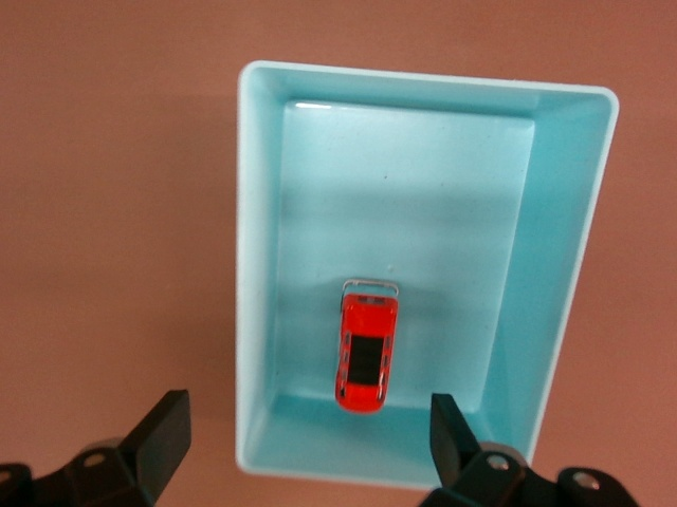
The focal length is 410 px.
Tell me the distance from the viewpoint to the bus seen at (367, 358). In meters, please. 0.355 meters
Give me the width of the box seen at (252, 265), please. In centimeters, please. 24.2 centimeters
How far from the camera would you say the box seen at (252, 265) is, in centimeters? 31.7 centimeters
